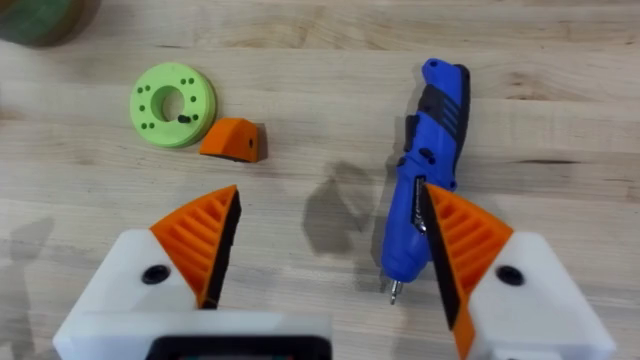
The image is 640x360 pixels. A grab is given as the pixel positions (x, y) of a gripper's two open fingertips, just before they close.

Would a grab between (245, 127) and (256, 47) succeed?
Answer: No

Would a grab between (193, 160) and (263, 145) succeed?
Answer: Yes

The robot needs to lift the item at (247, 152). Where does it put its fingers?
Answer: [[221, 92], [231, 184]]

